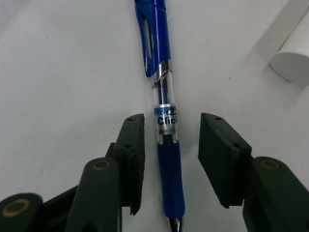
In camera coordinates, the pen at (164, 104) has a depth of 0.108m.
The point at (227, 220) and the point at (230, 140) differ in depth, and the closer of them is the point at (230, 140).
The z-distance from the camera to the point at (43, 84) is 0.116m.
The scene depth at the point at (252, 53) is 0.118m.
Between the point at (307, 57) and the point at (229, 168), the nearer to the camera turns out to be the point at (229, 168).
From the pen at (164, 104) to the point at (230, 140) it is 0.043m.
Taking depth into account, the point at (155, 94) and the point at (252, 53) are 0.061m apart.
